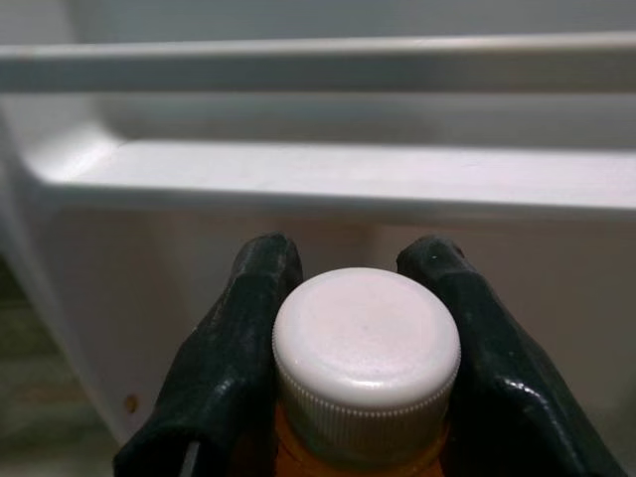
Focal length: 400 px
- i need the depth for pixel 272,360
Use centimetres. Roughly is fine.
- Around 6 cm.
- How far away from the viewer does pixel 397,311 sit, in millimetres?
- Around 65 mm.
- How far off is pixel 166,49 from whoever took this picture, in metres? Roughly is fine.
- Around 0.12 m.
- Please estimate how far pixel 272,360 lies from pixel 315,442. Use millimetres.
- Around 14 mm.
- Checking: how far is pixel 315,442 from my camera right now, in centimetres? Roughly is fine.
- Around 6 cm.
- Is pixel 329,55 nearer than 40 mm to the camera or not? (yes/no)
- No.
